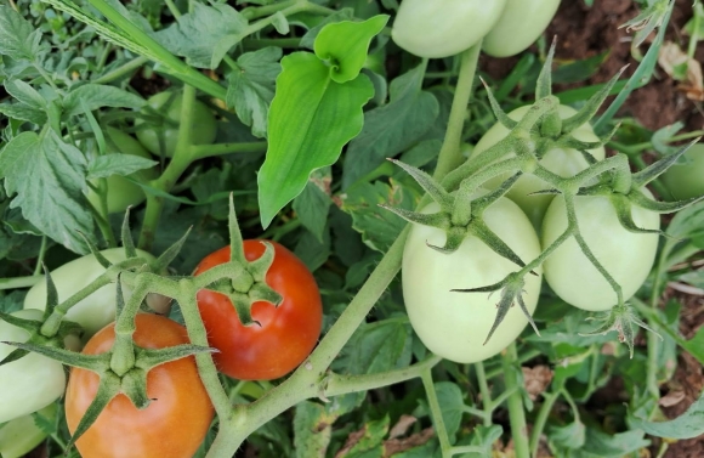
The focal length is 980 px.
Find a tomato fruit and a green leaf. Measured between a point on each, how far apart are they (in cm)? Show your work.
Tomato fruit: at (464, 271), depth ≈ 35.5 cm
Green leaf: at (306, 128), depth ≈ 38.2 cm
Offset in the image plane ≈ 8.0 cm
Depth offset = 38.2 - 35.5 = 2.7 cm
Distance = sqrt(offset in the image plane^2 + depth offset^2) = sqrt(8.0^2 + 2.7^2) = 8.4 cm
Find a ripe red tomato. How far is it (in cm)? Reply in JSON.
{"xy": [274, 322], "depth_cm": 39.5}
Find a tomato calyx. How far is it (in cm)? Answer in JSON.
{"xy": [506, 299], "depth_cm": 32.6}
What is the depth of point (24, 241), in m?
0.469
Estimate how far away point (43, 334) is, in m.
0.368
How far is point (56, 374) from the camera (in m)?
0.384
